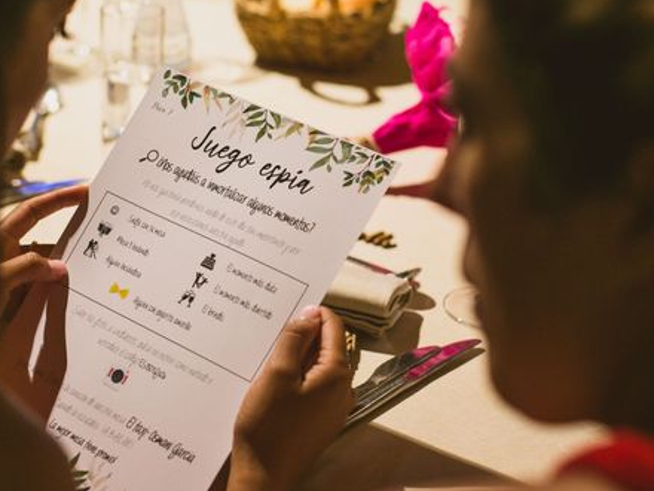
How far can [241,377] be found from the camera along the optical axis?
0.88 m

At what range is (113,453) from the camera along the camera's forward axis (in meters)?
0.88

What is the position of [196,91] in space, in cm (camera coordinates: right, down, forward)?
(-12, -14, 100)

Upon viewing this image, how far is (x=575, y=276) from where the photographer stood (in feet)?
1.86

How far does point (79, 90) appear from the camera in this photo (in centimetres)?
156

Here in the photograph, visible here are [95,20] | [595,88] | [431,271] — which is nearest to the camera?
[595,88]

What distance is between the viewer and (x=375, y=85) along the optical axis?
1.61 metres

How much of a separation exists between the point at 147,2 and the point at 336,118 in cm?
35

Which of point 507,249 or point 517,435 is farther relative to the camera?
point 517,435

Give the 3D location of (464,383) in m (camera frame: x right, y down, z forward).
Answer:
(0.12, 0.12, 0.99)

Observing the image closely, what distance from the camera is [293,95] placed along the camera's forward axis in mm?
1553

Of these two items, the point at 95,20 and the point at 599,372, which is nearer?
the point at 599,372

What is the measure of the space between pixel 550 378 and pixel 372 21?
1.06 m

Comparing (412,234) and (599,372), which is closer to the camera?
(599,372)

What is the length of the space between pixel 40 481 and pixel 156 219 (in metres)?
0.36

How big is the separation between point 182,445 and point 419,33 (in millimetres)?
553

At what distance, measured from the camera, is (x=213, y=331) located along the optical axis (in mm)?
895

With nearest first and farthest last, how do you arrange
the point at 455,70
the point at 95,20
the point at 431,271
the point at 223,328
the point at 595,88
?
1. the point at 595,88
2. the point at 455,70
3. the point at 223,328
4. the point at 431,271
5. the point at 95,20

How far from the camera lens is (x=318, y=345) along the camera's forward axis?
2.95 ft

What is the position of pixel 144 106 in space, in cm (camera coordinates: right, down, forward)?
(-17, -13, 102)

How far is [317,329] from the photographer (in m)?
0.88

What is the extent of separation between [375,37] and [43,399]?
0.88 metres

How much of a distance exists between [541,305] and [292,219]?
13.6 inches
